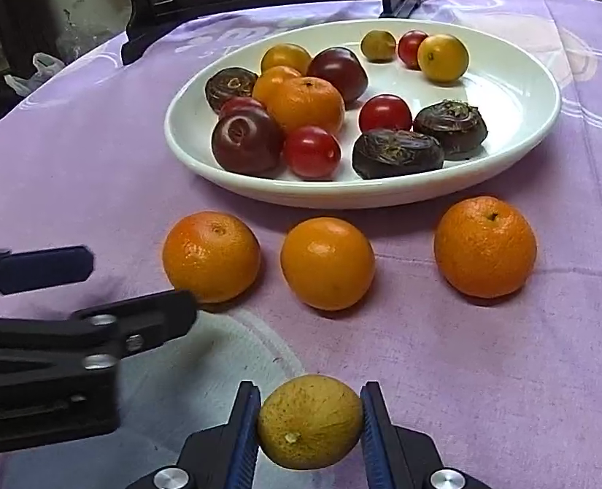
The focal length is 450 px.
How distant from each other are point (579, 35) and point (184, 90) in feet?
1.185

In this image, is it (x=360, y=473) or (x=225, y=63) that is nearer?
(x=360, y=473)

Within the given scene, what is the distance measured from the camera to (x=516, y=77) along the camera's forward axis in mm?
274

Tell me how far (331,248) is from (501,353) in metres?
0.078

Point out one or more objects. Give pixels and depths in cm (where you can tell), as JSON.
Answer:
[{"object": "small yellow fruit", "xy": [309, 422], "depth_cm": 10.1}, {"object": "white plate", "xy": [519, 135]}]

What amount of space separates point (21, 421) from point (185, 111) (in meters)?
0.248

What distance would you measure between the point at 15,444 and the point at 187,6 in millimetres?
584

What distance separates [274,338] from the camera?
0.184 meters

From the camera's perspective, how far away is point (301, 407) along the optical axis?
10.3cm

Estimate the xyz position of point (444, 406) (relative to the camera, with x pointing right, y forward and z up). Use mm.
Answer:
(51, 148, -57)

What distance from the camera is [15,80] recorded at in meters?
1.090

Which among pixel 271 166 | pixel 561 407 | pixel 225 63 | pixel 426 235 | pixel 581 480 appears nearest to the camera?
pixel 581 480

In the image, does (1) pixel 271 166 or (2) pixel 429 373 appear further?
(1) pixel 271 166

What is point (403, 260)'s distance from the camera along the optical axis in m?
0.201

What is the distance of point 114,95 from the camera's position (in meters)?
0.425

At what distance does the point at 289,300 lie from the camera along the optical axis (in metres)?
0.197

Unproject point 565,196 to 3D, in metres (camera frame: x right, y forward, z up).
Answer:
(0.140, 0.208, 0.028)

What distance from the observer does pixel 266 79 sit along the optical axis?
285 mm
